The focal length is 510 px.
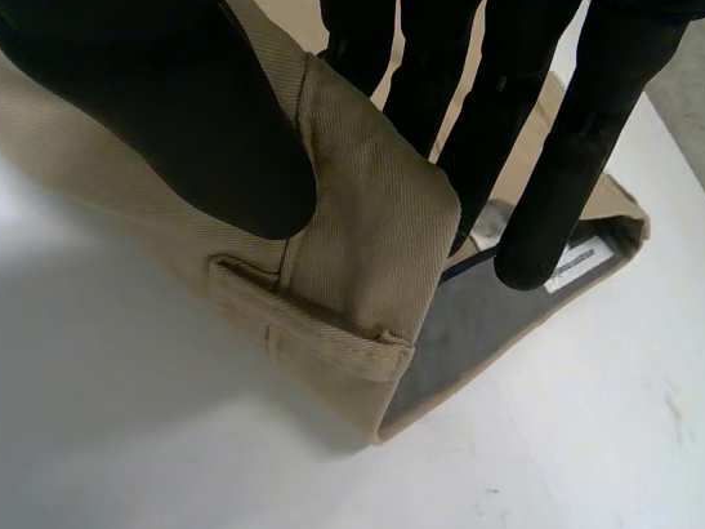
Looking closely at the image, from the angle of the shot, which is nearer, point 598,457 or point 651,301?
point 598,457

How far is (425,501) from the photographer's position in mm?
191

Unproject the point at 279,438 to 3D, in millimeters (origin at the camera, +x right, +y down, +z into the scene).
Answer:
(-24, 58, 168)

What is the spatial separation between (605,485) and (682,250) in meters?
0.305

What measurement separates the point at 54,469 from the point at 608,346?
0.986 ft

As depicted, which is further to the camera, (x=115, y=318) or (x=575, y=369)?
(x=575, y=369)

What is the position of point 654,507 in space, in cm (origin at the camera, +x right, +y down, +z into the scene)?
(16.9, 13.6, 27.5)

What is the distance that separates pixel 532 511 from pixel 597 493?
54 mm

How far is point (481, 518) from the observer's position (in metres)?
0.203

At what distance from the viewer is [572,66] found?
0.485 meters

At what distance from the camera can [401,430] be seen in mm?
196

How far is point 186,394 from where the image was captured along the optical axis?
15.7 centimetres

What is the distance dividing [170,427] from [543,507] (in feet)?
0.562

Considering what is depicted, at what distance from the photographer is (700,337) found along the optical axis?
40.9cm

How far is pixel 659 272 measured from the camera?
41.2 cm

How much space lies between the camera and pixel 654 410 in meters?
0.315

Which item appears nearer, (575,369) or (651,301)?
(575,369)
